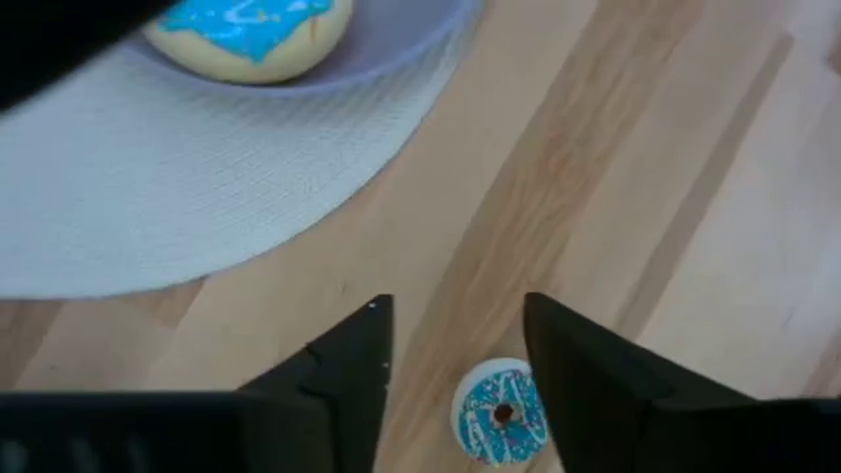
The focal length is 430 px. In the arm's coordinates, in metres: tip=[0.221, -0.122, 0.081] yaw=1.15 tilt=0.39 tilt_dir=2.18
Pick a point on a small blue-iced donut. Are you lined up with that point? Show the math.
Small blue-iced donut: at (501, 414)
Where the gripper would land: (407, 279)
Gap right in the image: about 0.040 m
Gap up in the image: about -0.059 m
Image right, in the arm's axes = (cos(yaw), sin(yaw)) = (cos(1.15), sin(1.15)) = (0.408, 0.913)
Image up, in the arm's axes = (-sin(yaw), cos(yaw)) = (-0.913, 0.408)
Move = gap right * image right + gap up * image up = 0.040 * (0.408, 0.913) + (-0.059) * (-0.913, 0.408) = (0.070, 0.012) m
Goal = tip + move = (0.221, -0.122) + (0.070, 0.012) = (0.291, -0.110) m
Distance to move = sqrt(0.070^2 + 0.012^2) = 0.071 m
Lined up (within 0.02 m)? 0.071 >= 0.02, so no
